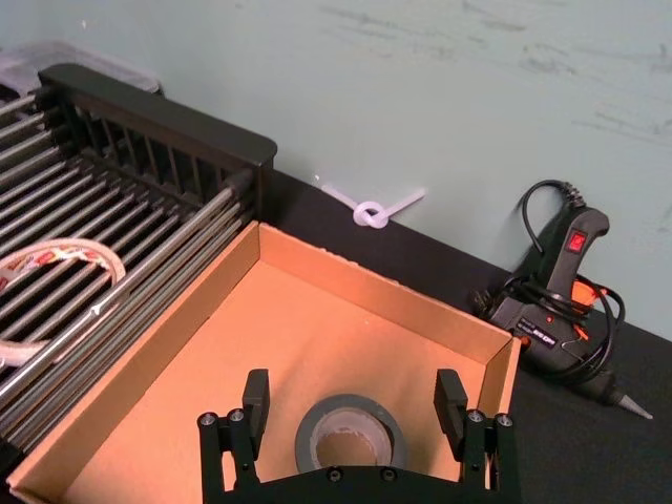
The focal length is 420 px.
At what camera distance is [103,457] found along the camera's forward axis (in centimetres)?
22.6

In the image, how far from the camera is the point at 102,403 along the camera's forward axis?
217mm

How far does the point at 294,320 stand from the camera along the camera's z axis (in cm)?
29.7

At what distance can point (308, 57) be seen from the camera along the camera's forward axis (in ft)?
1.021

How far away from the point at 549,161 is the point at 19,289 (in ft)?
1.216

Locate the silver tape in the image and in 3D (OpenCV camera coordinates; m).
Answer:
[391,429], at (0.029, 0.094, 0.225)

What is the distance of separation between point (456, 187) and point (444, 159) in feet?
0.083

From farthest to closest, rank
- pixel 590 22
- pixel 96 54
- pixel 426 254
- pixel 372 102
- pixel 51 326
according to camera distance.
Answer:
pixel 96 54, pixel 426 254, pixel 372 102, pixel 51 326, pixel 590 22

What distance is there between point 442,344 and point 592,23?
0.211 meters

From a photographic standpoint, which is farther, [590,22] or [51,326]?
[51,326]

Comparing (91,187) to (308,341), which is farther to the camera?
(91,187)

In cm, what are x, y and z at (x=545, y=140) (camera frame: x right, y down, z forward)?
(13.3, -7.6, 26.5)

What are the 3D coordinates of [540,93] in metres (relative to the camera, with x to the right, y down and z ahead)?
(0.123, -0.100, 0.249)

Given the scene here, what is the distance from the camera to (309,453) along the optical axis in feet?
0.700

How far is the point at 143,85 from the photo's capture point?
0.410 m

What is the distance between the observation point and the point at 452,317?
27.5 centimetres

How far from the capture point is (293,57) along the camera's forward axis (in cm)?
31.8

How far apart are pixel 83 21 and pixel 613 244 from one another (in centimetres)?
52.2
